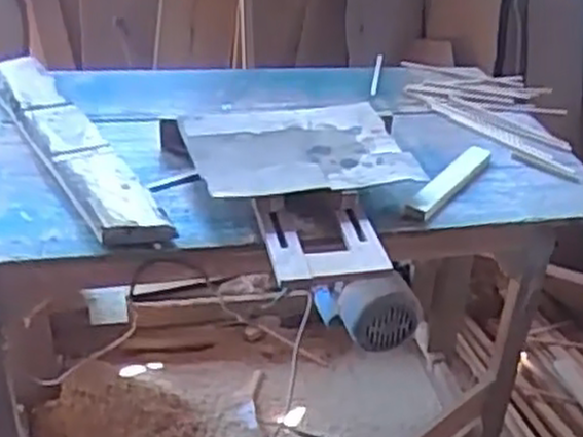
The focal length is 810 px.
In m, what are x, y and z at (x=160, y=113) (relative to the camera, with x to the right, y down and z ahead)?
(-0.265, -0.213, 1.709)

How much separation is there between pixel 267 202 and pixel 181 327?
2.872ft

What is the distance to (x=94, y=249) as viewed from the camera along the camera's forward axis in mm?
1288

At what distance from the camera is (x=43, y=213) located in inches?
54.04

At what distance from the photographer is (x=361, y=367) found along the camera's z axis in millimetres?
2182

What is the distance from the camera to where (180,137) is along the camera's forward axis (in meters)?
1.562

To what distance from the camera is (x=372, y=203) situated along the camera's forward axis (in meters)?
1.430

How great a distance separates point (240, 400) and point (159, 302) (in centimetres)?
36.5

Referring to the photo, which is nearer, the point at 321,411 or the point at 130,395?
the point at 130,395

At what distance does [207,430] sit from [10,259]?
80.9 centimetres

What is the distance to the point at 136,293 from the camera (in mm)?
2149

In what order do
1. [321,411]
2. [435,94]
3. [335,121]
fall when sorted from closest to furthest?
[335,121]
[435,94]
[321,411]

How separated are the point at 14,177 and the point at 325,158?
536 millimetres

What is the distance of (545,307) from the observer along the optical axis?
7.454 ft

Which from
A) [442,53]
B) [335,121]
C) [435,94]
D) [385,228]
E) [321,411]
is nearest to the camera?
[385,228]

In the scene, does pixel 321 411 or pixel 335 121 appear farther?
pixel 321 411

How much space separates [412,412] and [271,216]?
91.1cm

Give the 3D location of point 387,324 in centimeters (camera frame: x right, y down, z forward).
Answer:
(21.5, 23.8, 180.7)

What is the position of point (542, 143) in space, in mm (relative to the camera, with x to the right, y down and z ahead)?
(521, -157, 1665)

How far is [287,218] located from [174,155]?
12.11 inches

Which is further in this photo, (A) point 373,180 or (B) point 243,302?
(B) point 243,302

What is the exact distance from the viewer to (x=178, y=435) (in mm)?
1887

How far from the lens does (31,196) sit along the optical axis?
1407 millimetres
